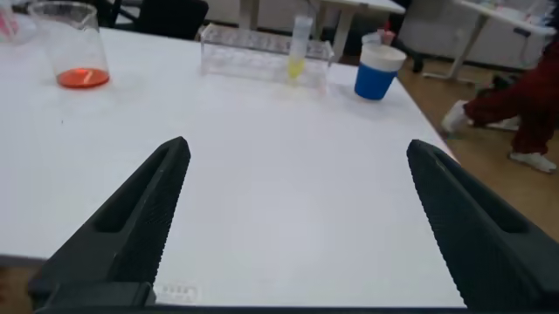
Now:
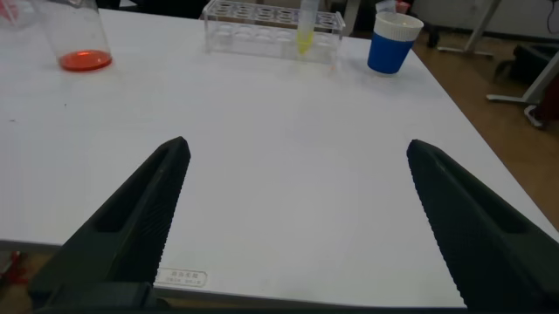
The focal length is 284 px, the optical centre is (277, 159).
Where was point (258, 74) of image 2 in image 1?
[251, 96]
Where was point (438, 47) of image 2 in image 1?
[423, 73]
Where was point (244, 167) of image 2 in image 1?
[235, 186]
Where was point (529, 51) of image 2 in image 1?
[506, 80]
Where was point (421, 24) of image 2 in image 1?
[404, 57]
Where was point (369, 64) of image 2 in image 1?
[355, 91]
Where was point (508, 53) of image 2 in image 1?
[488, 81]
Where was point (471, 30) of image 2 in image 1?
[452, 59]
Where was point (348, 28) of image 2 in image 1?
[337, 55]
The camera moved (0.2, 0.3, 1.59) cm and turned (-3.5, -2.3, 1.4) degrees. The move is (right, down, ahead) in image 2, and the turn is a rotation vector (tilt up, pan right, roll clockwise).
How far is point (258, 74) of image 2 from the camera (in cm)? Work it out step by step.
Match in image 1: (251, 96)
Lens distortion: small
Corrected for the turn = (251, 96) rotated by (3.5, 2.3, -1.4) degrees = (260, 78)
Disparity in y = 78 - 74 = 4 px, too small to triangulate
Depth: about 46.9 cm
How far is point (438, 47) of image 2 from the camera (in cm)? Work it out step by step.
Match in image 1: (423, 73)
Lens distortion: small
Corrected for the turn = (423, 73) rotated by (3.5, 2.3, -1.4) degrees = (439, 48)
Disparity in x = 439 - 438 = 1 px, too small to triangulate
Depth: about 273.0 cm
